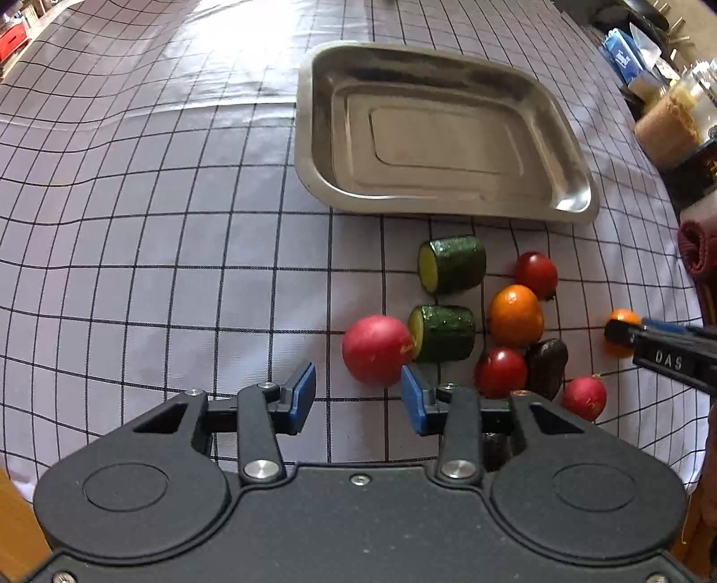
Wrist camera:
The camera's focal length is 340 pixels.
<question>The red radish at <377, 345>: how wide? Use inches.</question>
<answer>Roughly 1.5 inches.</answer>
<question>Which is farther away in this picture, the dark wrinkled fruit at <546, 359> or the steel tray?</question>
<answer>The steel tray.</answer>
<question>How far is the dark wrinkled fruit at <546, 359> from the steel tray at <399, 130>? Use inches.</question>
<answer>Roughly 8.3 inches.</answer>
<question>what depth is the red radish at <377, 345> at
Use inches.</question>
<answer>Roughly 6.7 inches.</answer>
